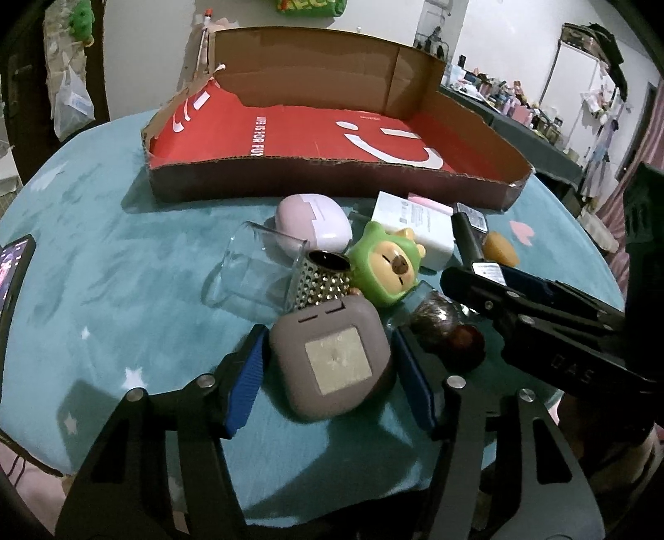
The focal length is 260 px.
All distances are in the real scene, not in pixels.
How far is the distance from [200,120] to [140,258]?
183 millimetres

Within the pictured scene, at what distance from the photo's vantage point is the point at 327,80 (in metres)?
0.324

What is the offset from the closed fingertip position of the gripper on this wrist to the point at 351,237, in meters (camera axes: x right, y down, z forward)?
(0.014, -0.052, 0.028)

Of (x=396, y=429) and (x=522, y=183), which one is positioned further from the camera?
(x=522, y=183)

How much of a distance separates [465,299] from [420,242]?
0.047 m

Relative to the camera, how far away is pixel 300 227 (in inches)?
5.68

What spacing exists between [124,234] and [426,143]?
15.15 inches

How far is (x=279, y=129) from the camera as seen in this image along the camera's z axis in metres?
0.278

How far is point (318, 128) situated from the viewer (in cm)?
29.2

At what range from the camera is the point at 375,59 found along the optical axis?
30.1cm

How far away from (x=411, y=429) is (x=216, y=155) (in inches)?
10.31

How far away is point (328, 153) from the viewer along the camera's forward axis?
24.5cm

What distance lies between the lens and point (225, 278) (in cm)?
12.3

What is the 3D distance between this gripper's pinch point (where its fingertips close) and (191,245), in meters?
0.104

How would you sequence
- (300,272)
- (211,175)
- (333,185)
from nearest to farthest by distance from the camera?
(300,272) < (211,175) < (333,185)

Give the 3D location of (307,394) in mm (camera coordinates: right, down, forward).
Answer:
(-9, 50, 90)

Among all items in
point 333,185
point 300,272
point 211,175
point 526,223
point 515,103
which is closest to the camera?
point 300,272

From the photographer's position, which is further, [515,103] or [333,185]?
[515,103]

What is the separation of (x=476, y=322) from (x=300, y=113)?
0.349m

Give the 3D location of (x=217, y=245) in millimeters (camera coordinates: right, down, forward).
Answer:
(-72, -13, 153)

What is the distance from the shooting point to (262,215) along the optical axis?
0.176 m

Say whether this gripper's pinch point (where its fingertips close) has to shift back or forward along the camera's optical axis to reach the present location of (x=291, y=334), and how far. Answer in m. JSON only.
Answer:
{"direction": "back", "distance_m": 0.033}

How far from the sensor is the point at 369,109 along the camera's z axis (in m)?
0.371

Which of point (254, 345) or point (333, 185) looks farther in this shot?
point (333, 185)

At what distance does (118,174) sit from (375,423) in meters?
0.316

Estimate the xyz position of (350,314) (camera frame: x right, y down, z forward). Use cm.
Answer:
(0.8, 2.0, 10.3)

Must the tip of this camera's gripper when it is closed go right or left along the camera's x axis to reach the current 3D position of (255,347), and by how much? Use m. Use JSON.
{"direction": "left", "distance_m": 0.029}
